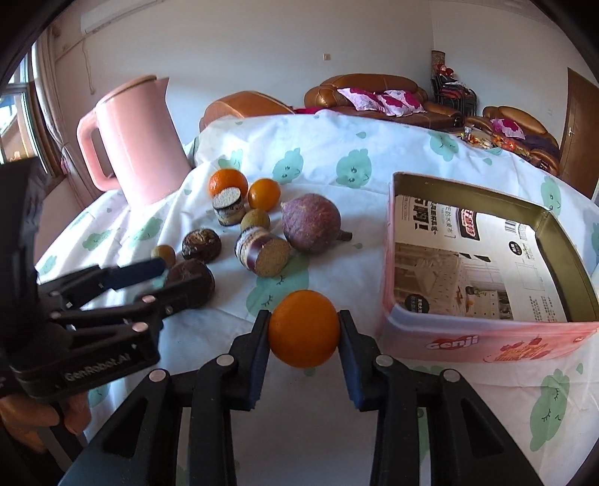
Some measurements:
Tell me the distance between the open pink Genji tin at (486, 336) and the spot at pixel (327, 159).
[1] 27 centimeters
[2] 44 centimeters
[1]

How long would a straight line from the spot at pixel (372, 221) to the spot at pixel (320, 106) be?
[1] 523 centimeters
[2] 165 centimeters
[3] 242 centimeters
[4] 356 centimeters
[3]

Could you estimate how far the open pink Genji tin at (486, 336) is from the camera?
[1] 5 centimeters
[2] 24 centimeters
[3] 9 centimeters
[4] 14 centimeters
[3]

